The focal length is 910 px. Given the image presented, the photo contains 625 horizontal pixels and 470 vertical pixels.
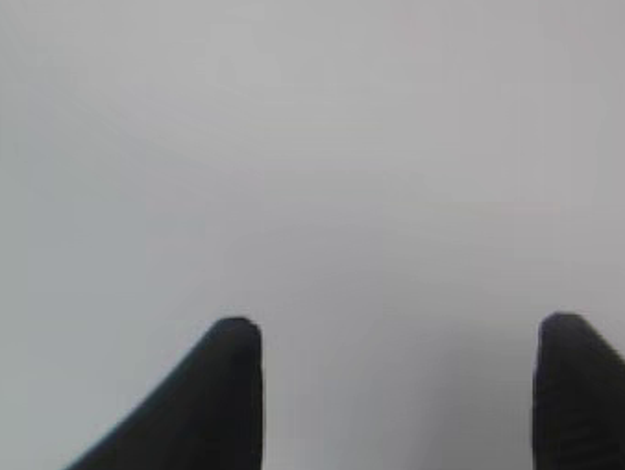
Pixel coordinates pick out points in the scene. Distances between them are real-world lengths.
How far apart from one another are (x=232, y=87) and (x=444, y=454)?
161 millimetres

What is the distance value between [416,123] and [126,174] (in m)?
0.111

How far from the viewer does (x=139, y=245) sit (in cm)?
35.2

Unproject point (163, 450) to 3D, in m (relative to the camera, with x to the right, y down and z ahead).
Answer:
(-0.014, 0.020, 0.089)

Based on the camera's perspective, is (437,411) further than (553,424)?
Yes

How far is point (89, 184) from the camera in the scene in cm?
35.0

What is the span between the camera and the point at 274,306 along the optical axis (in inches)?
13.85

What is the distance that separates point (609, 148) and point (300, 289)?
0.427ft

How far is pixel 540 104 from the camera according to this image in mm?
341

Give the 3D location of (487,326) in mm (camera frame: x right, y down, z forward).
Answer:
(67, 35, 350)

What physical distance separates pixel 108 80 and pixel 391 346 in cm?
14.7

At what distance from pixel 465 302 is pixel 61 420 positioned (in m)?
0.157

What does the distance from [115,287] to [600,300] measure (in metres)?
0.184

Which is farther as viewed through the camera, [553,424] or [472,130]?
[472,130]

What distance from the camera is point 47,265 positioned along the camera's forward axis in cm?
35.4

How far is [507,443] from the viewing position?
1.162 feet

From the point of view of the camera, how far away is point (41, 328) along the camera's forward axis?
35.6cm

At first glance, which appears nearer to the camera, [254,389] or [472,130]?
[254,389]

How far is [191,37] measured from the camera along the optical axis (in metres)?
0.343

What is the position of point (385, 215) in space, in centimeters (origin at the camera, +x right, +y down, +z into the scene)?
(2.8, -0.7, 34.7)

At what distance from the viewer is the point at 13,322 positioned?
35.6 centimetres
